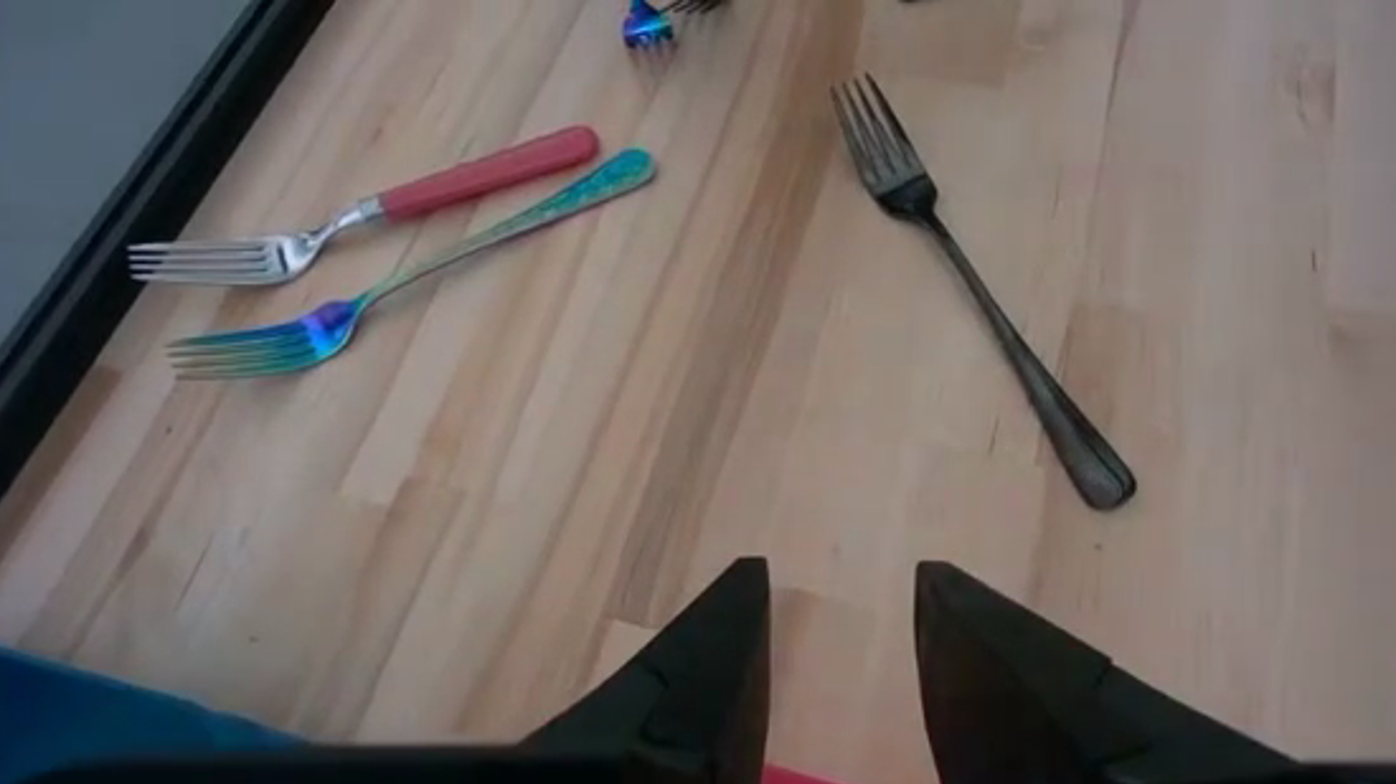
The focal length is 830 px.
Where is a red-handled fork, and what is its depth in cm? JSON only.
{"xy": [255, 262], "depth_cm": 34.8}
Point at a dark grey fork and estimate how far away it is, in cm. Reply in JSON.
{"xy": [892, 168], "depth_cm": 34.5}
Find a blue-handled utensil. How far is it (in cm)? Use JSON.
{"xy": [300, 343], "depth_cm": 33.0}
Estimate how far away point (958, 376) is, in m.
0.31
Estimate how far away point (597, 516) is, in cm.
29.8
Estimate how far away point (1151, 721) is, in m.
0.07
